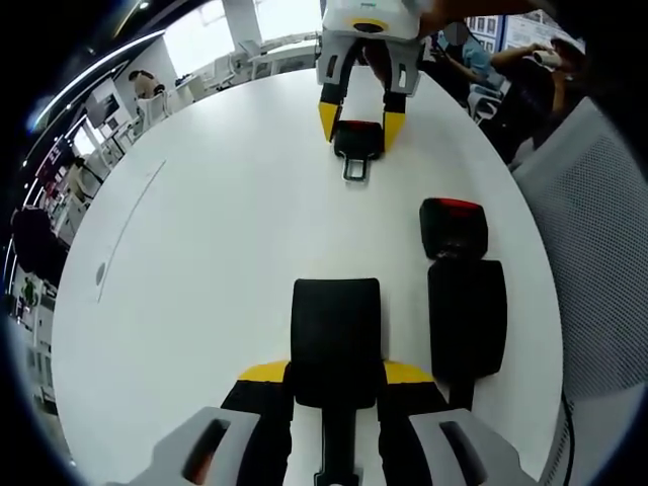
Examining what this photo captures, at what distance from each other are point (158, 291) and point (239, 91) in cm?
54.8

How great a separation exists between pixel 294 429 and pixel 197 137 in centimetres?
45.6

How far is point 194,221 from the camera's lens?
7.75 inches

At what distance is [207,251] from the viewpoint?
0.177m

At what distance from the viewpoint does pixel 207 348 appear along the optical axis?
0.138m

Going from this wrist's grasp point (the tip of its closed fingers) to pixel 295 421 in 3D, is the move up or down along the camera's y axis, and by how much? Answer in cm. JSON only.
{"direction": "down", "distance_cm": 5.1}

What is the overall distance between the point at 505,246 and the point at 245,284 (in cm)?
23.3

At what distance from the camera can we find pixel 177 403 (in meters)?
0.116

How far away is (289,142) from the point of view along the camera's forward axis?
0.787 ft

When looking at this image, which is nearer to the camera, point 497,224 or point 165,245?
point 497,224

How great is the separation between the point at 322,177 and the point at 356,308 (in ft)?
0.465

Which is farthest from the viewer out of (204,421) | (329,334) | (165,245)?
(165,245)

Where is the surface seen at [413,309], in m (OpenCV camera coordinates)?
(0.056, 0.035, 0.141)

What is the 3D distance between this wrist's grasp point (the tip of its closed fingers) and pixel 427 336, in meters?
0.064

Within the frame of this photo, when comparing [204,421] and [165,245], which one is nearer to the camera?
[204,421]

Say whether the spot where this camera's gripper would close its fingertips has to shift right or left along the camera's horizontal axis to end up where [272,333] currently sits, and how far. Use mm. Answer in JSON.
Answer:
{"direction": "left", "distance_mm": 47}

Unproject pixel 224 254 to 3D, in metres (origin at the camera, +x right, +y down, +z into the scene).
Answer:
(-0.097, -0.004, 0.174)

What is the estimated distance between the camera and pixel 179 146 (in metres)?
0.298

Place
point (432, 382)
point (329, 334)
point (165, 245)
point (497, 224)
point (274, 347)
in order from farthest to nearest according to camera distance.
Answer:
point (165, 245), point (497, 224), point (274, 347), point (329, 334), point (432, 382)

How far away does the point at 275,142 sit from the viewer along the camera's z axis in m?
0.243

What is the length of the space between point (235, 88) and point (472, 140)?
631 millimetres

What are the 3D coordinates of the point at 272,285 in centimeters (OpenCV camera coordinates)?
(-4.6, 1.9, 15.8)

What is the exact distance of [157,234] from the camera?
19.7 centimetres

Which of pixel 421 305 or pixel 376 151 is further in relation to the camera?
pixel 376 151

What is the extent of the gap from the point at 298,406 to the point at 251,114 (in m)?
0.420

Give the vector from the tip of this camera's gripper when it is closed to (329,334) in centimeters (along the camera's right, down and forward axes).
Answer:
(-0.6, -1.9, -0.8)

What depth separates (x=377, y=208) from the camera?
18.1 cm
